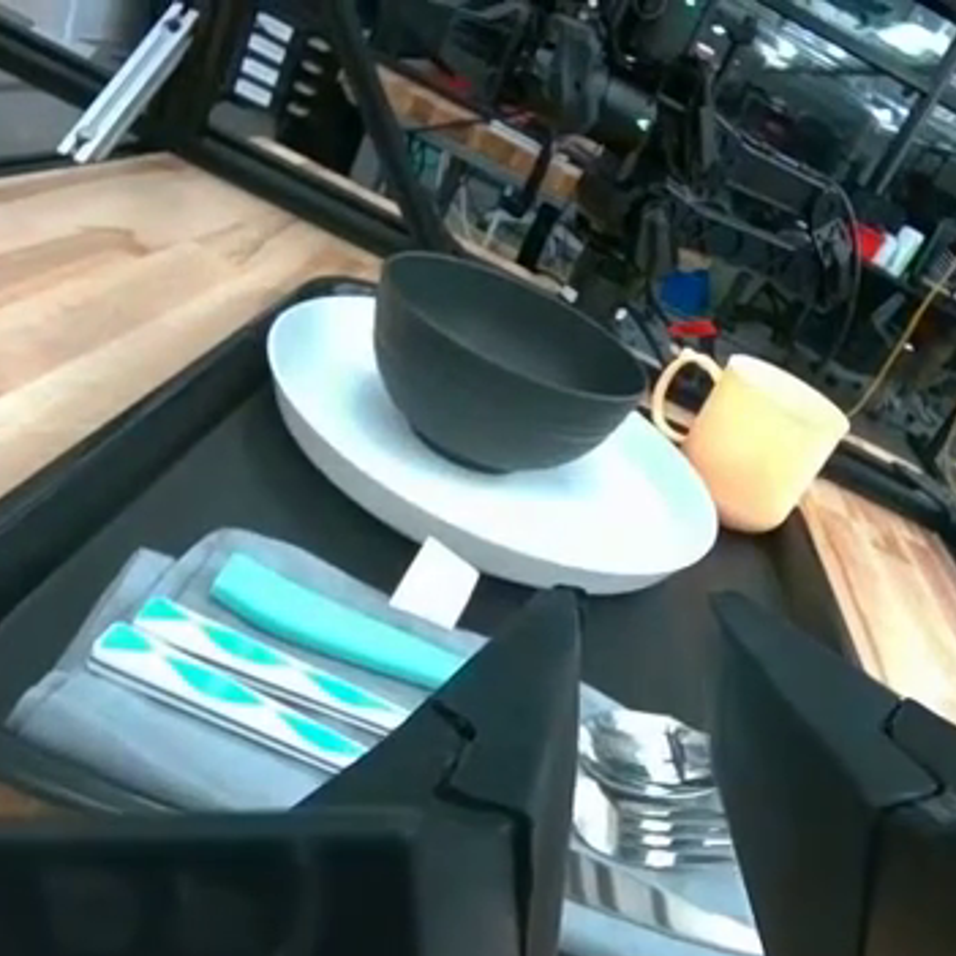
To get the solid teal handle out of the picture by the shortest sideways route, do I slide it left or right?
left
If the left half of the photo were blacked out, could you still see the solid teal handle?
no
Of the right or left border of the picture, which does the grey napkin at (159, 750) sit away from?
right
